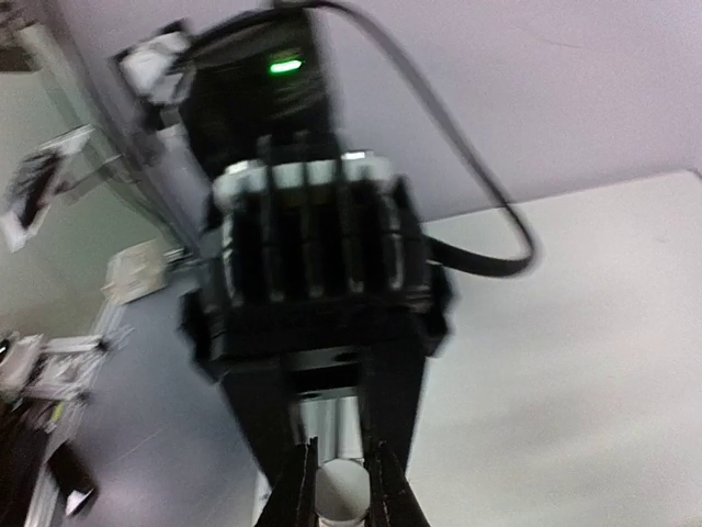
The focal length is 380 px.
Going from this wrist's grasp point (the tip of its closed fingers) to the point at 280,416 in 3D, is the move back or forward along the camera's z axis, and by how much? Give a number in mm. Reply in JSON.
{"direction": "forward", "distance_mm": 17}

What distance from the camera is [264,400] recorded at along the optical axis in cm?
11.1

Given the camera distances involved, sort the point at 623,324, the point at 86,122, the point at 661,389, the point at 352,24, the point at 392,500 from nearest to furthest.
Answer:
the point at 392,500 → the point at 661,389 → the point at 623,324 → the point at 352,24 → the point at 86,122

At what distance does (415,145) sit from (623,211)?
371 millimetres

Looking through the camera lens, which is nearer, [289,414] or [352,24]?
[289,414]

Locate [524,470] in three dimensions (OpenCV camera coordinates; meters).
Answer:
(0.189, 0.214, 0.322)

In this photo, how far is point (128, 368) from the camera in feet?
1.895

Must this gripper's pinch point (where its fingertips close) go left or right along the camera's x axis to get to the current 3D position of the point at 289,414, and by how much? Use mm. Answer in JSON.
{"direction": "left", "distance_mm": 19}

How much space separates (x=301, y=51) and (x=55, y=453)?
0.738m

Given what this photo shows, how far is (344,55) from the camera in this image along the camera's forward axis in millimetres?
473

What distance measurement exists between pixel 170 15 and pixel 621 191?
0.774m

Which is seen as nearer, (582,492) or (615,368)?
(582,492)

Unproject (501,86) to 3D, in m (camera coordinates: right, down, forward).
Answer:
(0.243, -0.273, 0.501)

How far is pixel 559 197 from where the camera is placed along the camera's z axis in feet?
1.874

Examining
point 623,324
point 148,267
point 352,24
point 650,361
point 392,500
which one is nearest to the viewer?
point 392,500

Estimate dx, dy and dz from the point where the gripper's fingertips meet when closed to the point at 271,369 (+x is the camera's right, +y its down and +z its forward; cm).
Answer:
(-2.4, -1.9, 1.7)

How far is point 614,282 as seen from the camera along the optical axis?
0.431 m

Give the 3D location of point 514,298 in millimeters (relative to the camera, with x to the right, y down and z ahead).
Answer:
(231, 45, 471)

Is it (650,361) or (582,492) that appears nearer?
(582,492)

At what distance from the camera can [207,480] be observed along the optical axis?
0.403 metres

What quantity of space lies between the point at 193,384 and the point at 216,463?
0.139 m

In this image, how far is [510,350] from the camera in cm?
42.2

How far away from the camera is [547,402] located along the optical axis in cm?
36.2

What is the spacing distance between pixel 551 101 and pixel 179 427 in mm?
757

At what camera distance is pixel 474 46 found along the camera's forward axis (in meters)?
0.460

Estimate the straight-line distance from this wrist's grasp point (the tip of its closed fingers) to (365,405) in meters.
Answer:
0.021

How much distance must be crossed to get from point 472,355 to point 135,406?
1.676 feet
